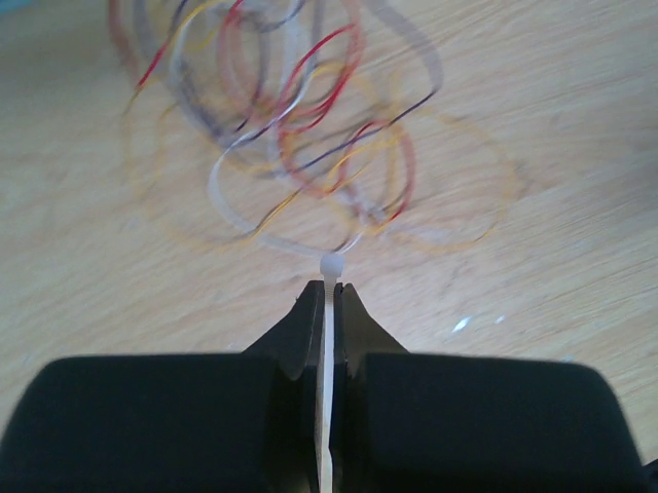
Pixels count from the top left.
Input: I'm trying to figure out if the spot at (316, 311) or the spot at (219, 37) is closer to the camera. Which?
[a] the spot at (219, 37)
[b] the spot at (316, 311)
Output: [b] the spot at (316, 311)
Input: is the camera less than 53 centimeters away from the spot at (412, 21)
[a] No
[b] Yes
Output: [b] Yes
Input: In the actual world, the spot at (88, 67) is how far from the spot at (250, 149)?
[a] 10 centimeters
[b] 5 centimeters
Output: [a] 10 centimeters
